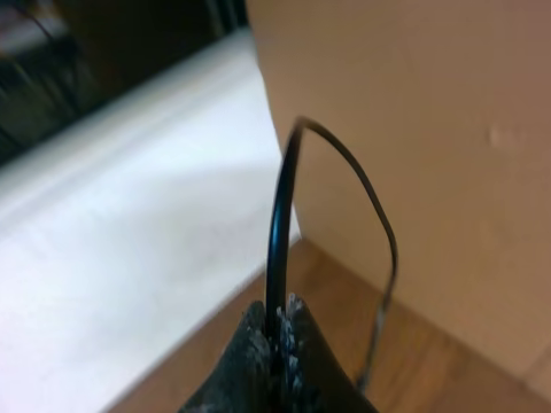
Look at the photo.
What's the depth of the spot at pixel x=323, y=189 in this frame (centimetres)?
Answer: 57.5 centimetres
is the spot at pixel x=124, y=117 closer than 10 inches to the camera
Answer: nope
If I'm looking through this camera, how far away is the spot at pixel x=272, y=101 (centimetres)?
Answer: 52.5 centimetres
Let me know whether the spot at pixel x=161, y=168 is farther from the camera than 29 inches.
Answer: nope
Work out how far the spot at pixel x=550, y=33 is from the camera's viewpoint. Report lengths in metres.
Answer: 0.250 metres
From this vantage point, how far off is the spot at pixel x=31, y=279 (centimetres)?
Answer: 40.0 centimetres
